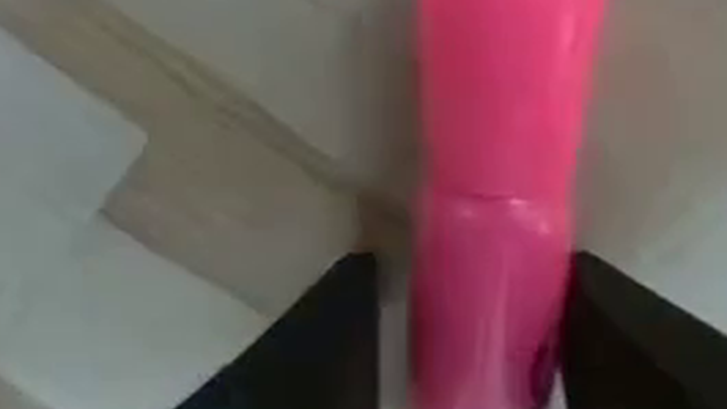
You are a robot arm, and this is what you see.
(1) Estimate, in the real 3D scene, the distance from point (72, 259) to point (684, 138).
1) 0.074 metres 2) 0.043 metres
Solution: 1
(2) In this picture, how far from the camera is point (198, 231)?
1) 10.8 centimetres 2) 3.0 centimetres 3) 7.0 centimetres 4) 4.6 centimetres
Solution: 1
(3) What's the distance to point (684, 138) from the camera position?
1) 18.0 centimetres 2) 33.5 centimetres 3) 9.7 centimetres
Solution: 3
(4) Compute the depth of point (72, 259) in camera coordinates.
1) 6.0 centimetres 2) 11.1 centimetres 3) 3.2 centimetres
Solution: 2
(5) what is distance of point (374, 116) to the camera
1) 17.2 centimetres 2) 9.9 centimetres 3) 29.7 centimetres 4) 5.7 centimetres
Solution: 2
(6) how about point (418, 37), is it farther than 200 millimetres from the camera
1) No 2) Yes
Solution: 1
